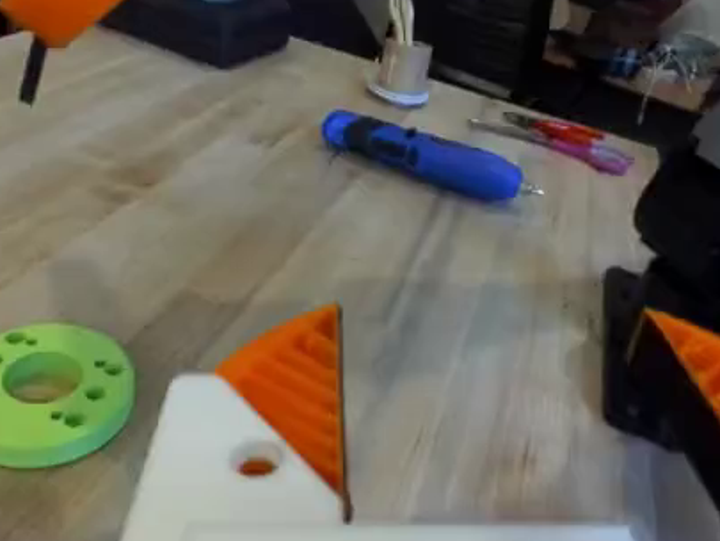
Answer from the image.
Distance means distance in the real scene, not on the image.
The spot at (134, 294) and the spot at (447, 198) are 33.2 cm apart.
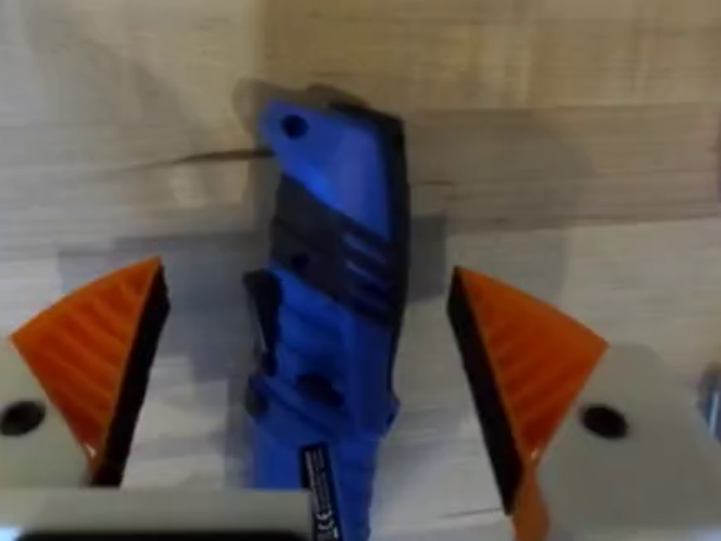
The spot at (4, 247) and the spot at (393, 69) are 14.4 cm apart.
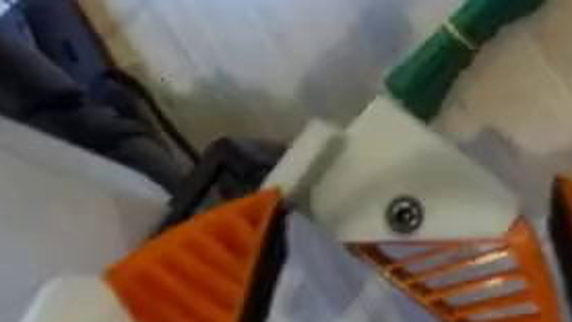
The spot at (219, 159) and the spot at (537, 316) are 10.2 cm apart.
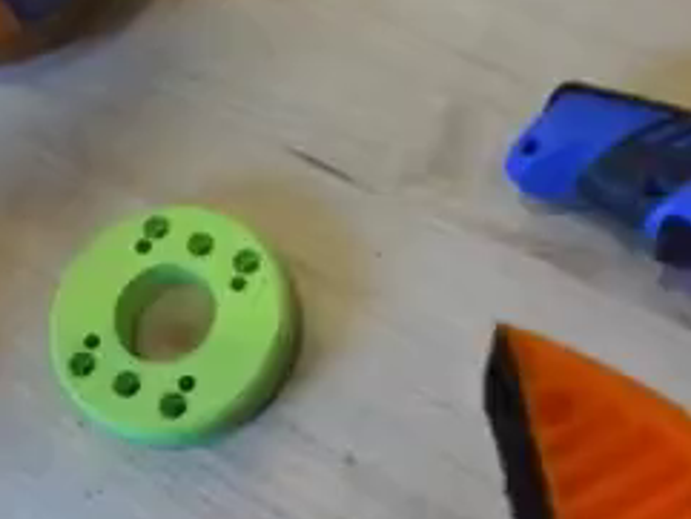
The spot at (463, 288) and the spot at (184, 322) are 10.0 cm apart.
